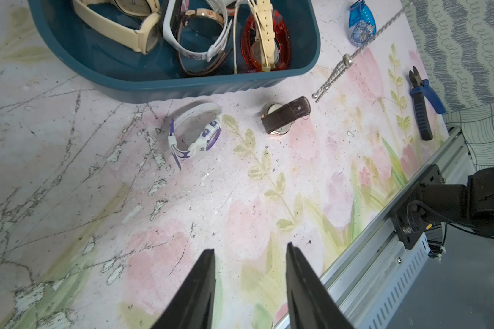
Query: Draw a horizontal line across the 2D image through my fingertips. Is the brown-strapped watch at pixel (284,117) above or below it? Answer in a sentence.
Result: In the 2D image, the brown-strapped watch at pixel (284,117) is above the fingertips.
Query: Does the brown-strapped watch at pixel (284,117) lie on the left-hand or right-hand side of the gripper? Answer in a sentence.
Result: In the photo, the brown-strapped watch at pixel (284,117) is found to the right of the gripper.
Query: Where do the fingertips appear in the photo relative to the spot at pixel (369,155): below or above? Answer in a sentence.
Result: The fingertips appear below the spot at pixel (369,155) in the photo.
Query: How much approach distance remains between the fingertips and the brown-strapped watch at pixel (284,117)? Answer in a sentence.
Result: Measured along the approach axis, the fingertips are short of the brown-strapped watch at pixel (284,117) by 6.2 inches.
